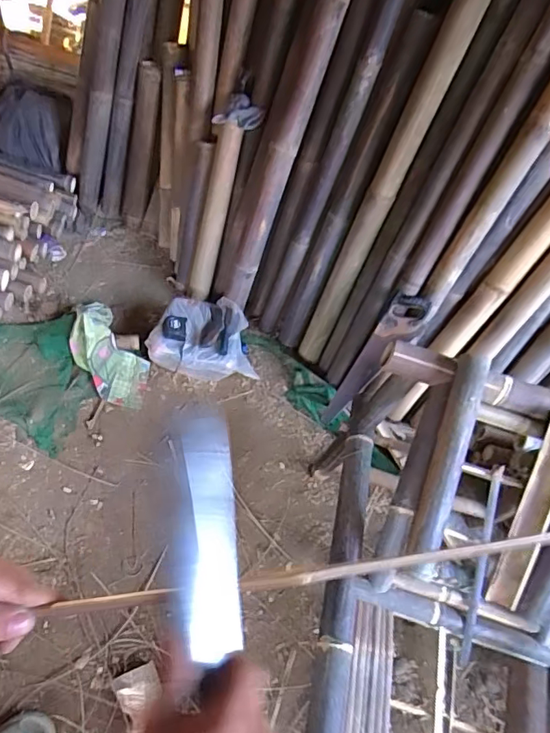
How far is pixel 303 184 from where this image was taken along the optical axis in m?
1.73

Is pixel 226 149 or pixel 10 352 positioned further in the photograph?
pixel 226 149

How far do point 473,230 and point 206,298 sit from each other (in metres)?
0.85

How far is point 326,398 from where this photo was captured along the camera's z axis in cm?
179.8

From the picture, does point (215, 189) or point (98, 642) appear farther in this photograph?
point (215, 189)

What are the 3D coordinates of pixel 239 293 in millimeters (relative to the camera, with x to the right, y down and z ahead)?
(-150, -250, 1846)

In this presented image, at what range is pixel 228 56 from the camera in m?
1.64

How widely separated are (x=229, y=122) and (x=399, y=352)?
0.95 m

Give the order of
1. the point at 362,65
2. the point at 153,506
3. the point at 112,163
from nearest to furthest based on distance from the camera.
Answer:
the point at 153,506, the point at 362,65, the point at 112,163

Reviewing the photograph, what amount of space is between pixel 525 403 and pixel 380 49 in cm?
102.3

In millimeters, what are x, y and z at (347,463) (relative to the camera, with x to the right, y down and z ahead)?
(168, 257, 1341)

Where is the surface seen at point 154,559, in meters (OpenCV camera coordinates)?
(-0.334, 0.526, 1.292)

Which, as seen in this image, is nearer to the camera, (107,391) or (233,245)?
(107,391)

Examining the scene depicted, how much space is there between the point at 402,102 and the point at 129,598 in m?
1.57

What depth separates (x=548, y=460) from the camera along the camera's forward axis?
3.940ft

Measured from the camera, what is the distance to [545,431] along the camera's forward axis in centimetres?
123.0

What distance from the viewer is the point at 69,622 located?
115.4 centimetres

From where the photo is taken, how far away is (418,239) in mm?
1624

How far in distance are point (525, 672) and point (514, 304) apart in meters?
0.98

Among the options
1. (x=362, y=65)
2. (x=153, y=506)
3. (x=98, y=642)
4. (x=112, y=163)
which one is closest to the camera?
(x=98, y=642)

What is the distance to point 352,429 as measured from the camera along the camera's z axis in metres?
1.41

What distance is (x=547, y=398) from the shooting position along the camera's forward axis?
1.26 metres

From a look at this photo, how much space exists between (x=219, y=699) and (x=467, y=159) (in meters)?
1.52
